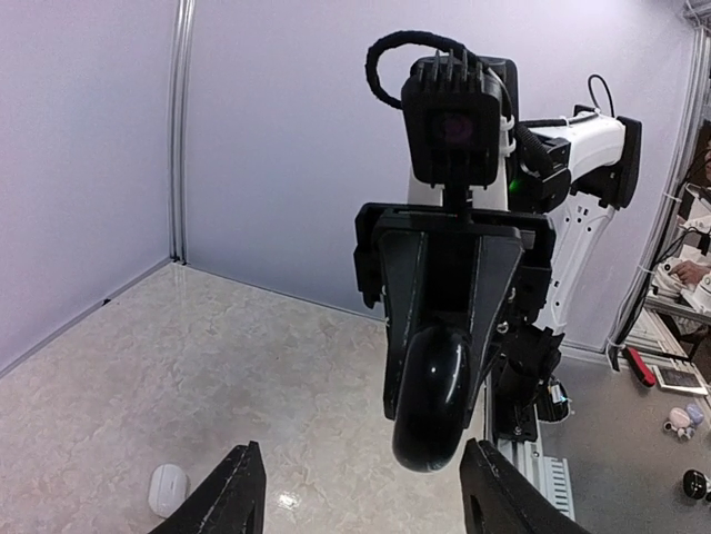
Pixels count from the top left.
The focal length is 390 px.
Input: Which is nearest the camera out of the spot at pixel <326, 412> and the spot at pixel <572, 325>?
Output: the spot at pixel <326, 412>
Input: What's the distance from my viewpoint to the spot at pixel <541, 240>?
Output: about 17.3 cm
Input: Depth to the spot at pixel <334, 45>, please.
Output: about 64.5 cm
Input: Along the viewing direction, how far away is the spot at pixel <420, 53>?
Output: about 61.6 cm
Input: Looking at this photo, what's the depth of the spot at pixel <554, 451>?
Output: about 47.9 cm
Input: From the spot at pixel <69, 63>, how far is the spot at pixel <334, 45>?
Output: about 47.4 cm
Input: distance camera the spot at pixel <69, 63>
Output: about 46.1 cm
